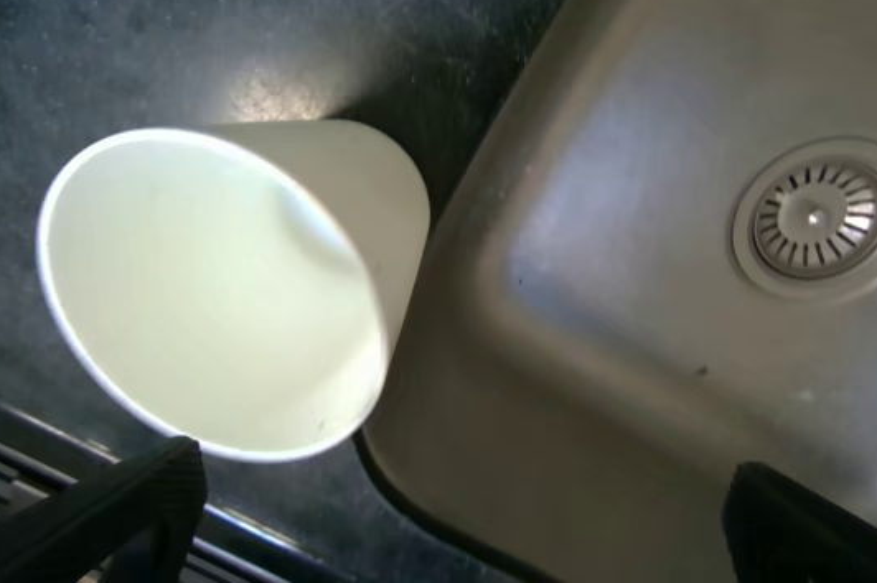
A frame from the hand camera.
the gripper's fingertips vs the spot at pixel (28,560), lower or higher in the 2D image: higher
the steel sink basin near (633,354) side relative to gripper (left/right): right
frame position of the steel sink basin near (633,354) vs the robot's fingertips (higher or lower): higher
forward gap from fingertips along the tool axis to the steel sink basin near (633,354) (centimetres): 10
